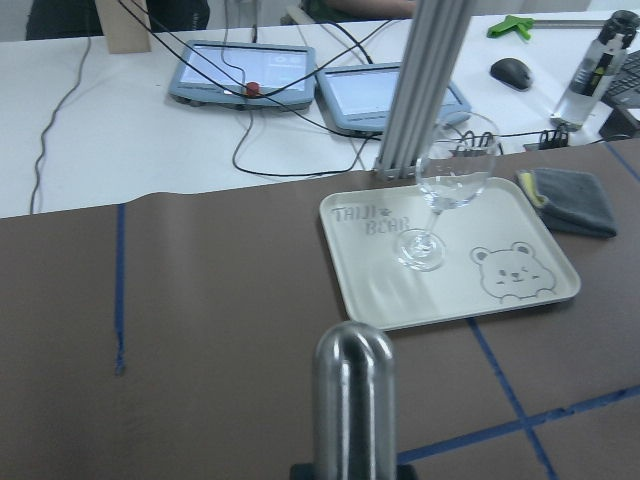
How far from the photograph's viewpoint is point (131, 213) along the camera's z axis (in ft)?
2.183

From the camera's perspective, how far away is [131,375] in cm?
52.2

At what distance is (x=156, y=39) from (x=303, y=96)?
46.5 cm

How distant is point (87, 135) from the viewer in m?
0.887

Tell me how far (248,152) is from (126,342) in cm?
46.7

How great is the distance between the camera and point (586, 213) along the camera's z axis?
701 millimetres

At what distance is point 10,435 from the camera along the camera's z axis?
0.458 meters

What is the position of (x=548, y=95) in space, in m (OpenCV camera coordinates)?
(0.541, -0.350, 1.102)

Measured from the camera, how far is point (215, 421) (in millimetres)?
492

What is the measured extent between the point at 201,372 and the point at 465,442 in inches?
11.88

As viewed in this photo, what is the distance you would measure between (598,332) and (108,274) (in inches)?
26.14

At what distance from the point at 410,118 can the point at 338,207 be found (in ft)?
0.530

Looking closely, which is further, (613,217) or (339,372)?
(613,217)

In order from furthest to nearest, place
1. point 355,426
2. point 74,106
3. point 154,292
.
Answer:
1. point 74,106
2. point 154,292
3. point 355,426

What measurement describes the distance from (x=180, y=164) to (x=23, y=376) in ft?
1.510

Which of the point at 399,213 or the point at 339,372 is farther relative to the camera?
the point at 399,213

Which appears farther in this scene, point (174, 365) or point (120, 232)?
point (120, 232)

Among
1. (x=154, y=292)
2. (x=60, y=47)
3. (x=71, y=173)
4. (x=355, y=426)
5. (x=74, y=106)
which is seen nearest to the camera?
(x=355, y=426)

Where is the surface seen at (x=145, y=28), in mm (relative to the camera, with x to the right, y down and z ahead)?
(-390, -478, 1035)

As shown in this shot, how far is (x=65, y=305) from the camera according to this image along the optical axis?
0.579 metres

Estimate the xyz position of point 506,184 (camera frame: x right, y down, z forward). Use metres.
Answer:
(0.297, -0.093, 0.742)

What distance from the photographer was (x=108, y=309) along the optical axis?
580 millimetres

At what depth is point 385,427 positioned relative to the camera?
0.122 metres
